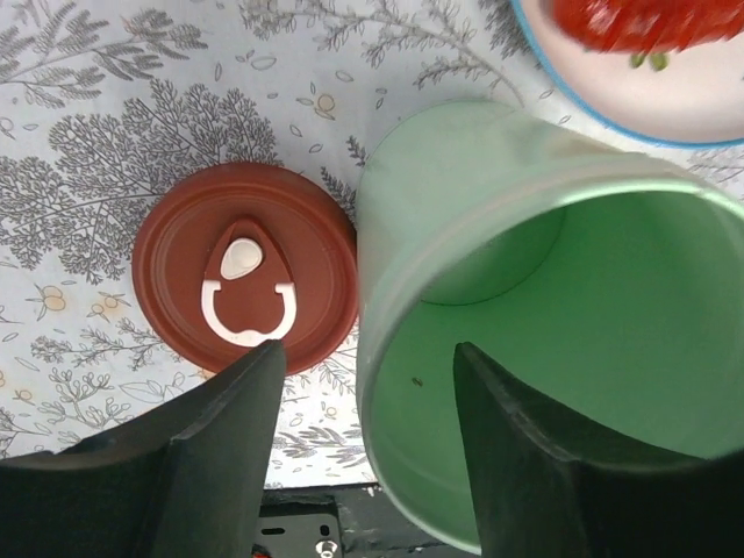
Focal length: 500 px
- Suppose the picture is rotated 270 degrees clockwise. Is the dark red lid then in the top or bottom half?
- bottom
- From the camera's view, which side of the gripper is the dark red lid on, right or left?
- left
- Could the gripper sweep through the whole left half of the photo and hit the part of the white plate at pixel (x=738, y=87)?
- no
